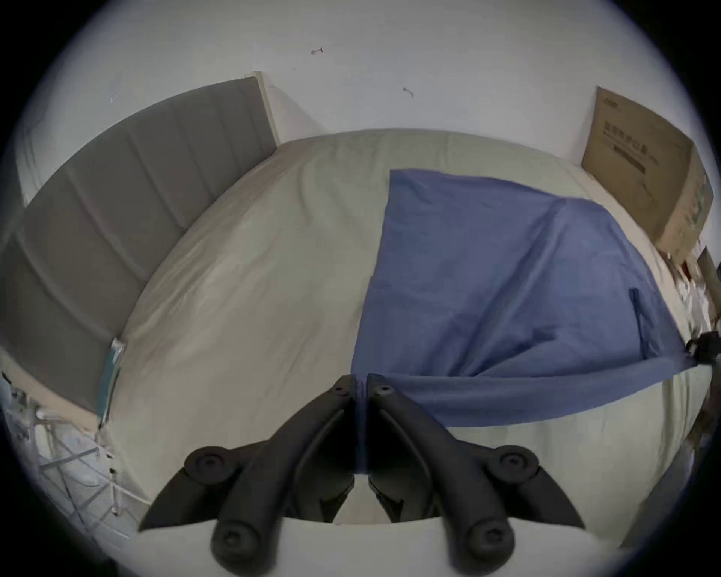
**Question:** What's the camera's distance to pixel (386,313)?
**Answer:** About 0.205 m.

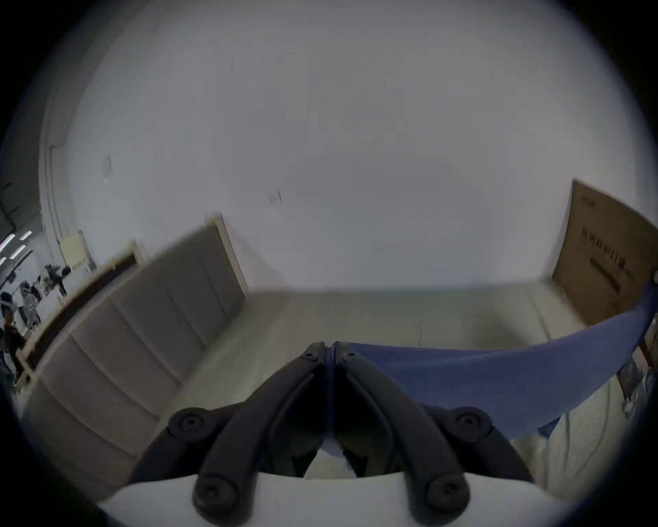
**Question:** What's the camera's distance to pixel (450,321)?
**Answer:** About 0.494 m.

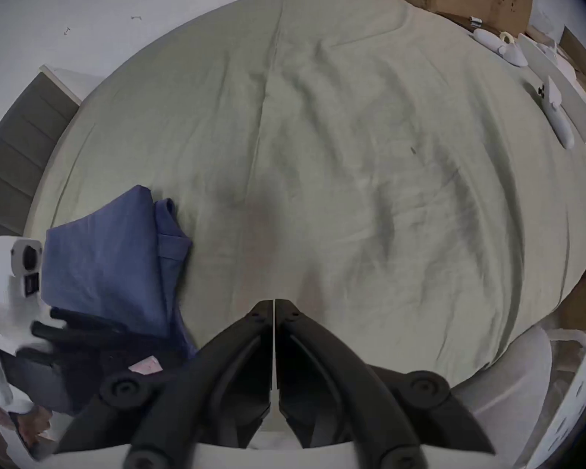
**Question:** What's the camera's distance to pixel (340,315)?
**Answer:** About 0.127 m.

